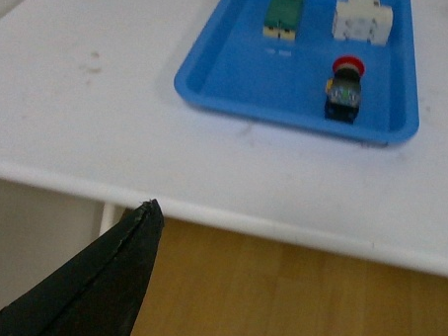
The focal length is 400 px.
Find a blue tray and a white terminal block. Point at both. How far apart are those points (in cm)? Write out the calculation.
Blue tray: at (237, 71), depth ≈ 47.9 cm
White terminal block: at (362, 20), depth ≈ 51.7 cm
Gap in the image plane ≈ 17.6 cm
Depth gap = 51.7 - 47.9 = 3.8 cm
Straight-line distance = √(gap in the image plane² + depth gap²) = √(17.6² + 3.8²) = 18.0 cm
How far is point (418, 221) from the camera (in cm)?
36.2
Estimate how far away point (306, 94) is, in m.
0.461
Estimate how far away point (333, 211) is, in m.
0.360
